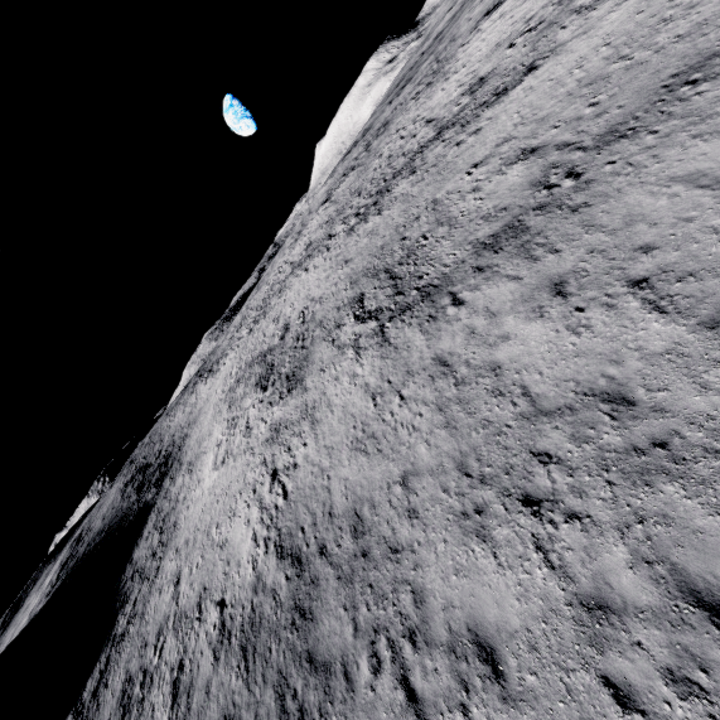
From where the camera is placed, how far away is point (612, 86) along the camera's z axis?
1427 centimetres

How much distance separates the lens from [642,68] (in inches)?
528

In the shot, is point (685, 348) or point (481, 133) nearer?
point (685, 348)

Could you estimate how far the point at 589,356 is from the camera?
31.7 feet

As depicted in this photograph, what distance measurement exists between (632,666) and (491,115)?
79.8 ft

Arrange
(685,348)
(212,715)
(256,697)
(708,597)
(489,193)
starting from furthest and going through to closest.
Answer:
(489,193), (212,715), (256,697), (685,348), (708,597)

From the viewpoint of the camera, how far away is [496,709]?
24.6ft

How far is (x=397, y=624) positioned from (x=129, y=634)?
24.4 metres

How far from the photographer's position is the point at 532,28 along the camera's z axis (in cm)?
2344

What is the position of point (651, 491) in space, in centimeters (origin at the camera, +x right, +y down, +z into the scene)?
(526, 235, 731)

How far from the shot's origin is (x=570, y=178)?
13.6 meters

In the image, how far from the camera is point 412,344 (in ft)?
53.1

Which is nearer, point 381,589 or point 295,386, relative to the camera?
point 381,589

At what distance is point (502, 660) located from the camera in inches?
307

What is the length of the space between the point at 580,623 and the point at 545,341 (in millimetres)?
6480

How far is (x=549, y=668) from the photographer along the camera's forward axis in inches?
282

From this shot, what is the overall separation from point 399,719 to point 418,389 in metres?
8.71

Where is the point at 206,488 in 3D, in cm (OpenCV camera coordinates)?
(-1130, 939, 3011)

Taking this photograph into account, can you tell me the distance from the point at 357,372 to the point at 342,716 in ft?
39.1

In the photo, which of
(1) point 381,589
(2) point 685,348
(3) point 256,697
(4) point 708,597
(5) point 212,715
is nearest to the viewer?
(4) point 708,597

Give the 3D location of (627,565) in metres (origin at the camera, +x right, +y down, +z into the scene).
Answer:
(4.63, 3.54, 7.04)

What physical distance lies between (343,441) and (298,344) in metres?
14.0
